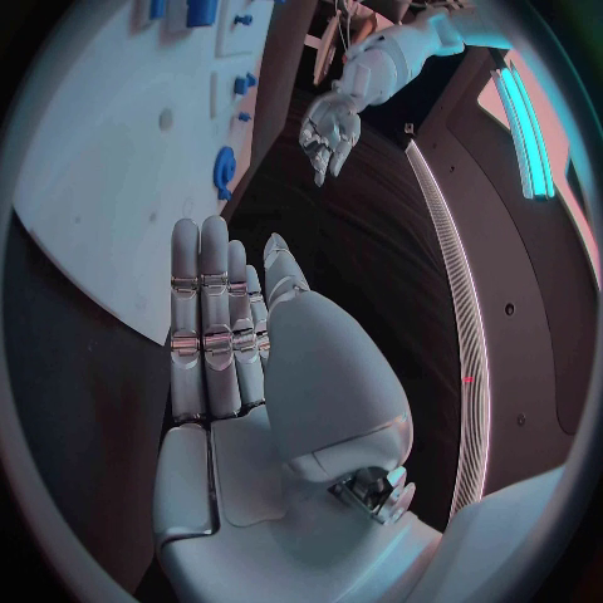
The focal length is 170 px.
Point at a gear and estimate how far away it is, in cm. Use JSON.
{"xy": [224, 170], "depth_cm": 23.5}
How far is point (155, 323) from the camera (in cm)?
18.3
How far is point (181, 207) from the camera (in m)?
0.177
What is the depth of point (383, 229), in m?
1.171
